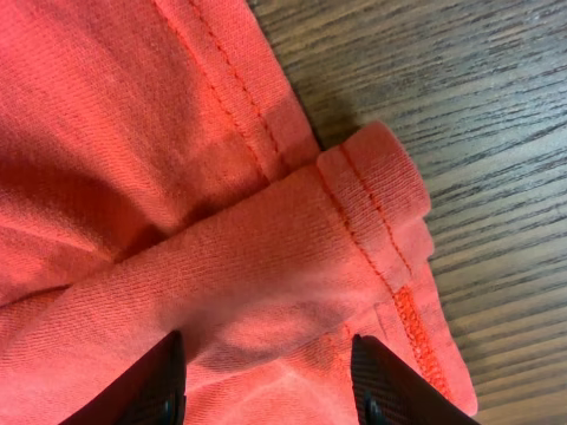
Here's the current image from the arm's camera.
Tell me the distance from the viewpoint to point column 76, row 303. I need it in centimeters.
about 9.4 centimeters

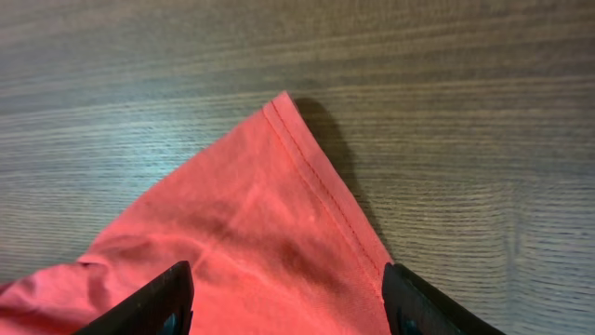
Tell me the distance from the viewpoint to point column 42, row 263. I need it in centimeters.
about 18.9 centimeters

